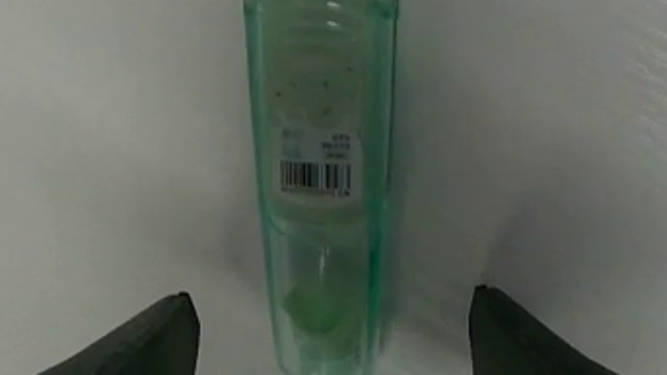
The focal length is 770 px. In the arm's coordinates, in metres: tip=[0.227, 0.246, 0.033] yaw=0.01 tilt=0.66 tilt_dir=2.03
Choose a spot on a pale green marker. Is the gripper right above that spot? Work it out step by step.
Pale green marker: pixel (319, 8)
Spot straight below the gripper: (332, 309)
Gap right in the picture ≈ 0.003 m
Gap up in the picture ≈ 0.057 m
Picture right, in the arm's axes = (cos(yaw), sin(yaw)) = (cos(0.01), sin(0.01)) = (1.000, 0.010)
Picture up, in the arm's axes = (-sin(yaw), cos(yaw)) = (-0.010, 1.000)
Move = gap right * picture right + gap up * picture up = 0.003 * (1.000, 0.010) + 0.057 * (-0.010, 1.000) = (0.002, 0.057) m
Goal = tip + move = (0.227, 0.246) + (0.002, 0.057) = (0.229, 0.303) m
Length of the move = sqrt(0.002^2 + 0.057^2) = 0.057 m
Lined up (within 0.02 m)? 0.057 >= 0.02, so no
